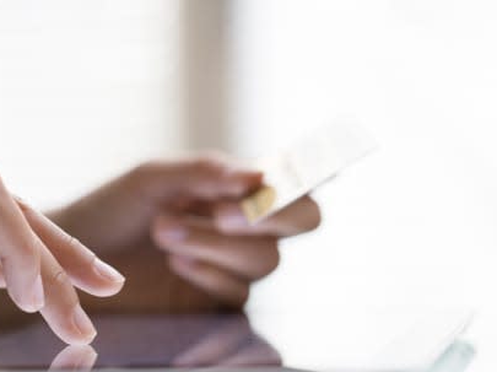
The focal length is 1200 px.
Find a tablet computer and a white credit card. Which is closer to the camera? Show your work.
Tablet computer: at (162, 354), depth ~ 47.3 cm
White credit card: at (307, 166), depth ~ 62.1 cm
Comparison: 47.3 < 62.1
Closer: tablet computer
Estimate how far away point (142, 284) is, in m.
0.794
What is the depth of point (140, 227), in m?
0.772
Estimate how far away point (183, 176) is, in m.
0.746
